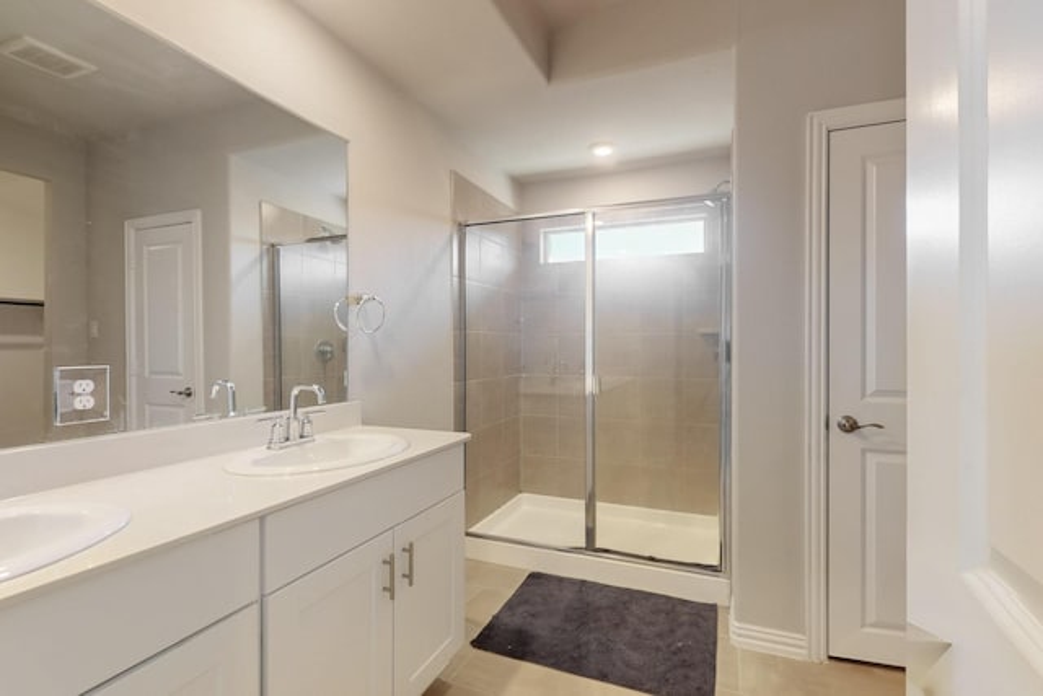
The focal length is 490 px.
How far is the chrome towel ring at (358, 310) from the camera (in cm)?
199.6
